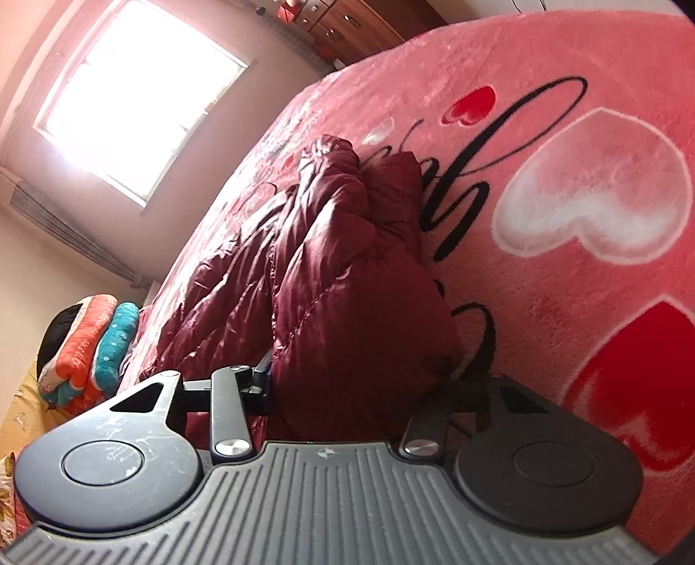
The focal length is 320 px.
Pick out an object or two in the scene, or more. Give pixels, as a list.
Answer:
- jacket (347,260)

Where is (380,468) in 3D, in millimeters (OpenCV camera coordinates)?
(10, 36, 52)

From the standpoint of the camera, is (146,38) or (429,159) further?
(146,38)

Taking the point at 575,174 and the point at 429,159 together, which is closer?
the point at 575,174

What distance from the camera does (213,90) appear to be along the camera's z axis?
77.07 inches

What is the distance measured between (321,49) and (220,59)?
759 millimetres

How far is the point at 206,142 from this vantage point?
81.03 inches

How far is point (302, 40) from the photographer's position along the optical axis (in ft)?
5.819

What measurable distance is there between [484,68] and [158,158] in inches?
96.99

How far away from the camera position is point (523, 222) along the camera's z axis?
123mm

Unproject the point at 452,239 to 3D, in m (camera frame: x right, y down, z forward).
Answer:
(0.069, -0.021, 0.162)

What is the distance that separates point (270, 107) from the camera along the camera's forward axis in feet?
6.750

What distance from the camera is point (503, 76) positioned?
18.7 cm

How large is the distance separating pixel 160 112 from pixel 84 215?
40.01 inches

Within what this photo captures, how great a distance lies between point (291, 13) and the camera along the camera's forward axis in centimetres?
140.5

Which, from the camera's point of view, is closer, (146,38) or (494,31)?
(494,31)

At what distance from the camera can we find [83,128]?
172.0cm

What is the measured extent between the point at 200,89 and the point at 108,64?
86.4 centimetres
